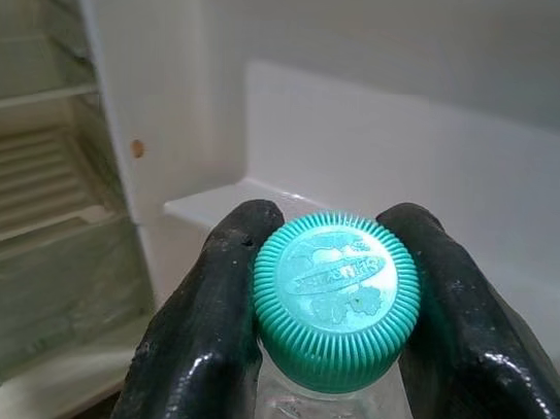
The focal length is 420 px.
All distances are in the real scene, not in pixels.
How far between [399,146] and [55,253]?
0.484 m

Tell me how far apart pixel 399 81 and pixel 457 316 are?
0.216 m

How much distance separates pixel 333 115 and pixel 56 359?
23.01 inches

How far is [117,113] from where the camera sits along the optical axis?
298 millimetres

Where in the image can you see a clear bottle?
(322, 415)

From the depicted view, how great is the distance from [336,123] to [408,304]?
23.4cm

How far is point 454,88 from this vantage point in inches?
9.18

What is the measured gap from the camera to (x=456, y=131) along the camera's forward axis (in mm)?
245

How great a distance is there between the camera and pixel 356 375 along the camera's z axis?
0.068m

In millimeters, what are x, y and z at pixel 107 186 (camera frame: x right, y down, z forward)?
(-241, -32, 591)

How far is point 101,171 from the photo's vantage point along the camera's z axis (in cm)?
61.2

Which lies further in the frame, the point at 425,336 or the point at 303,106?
the point at 303,106

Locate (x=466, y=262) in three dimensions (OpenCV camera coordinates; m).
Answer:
(0.032, 0.009, 0.071)

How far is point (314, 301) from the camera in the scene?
71 mm

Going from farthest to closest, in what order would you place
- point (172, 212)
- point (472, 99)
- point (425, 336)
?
point (172, 212) > point (472, 99) > point (425, 336)

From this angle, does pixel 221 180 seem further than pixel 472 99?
Yes

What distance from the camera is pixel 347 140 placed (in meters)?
0.293

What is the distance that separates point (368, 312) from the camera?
7.0 centimetres
